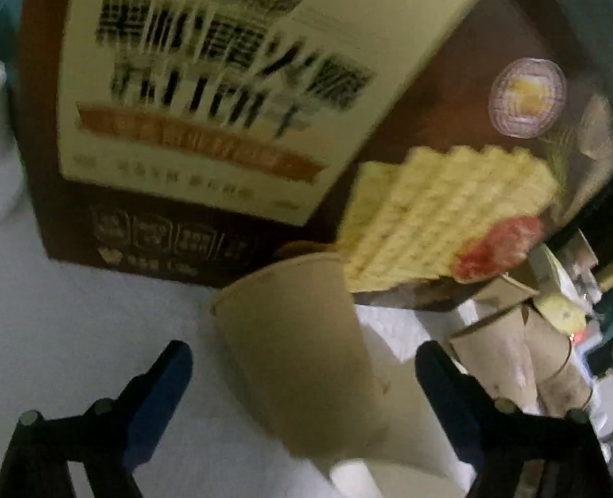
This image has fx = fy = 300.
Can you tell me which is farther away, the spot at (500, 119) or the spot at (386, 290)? the spot at (386, 290)
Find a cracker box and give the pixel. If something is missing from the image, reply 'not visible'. (207, 125)
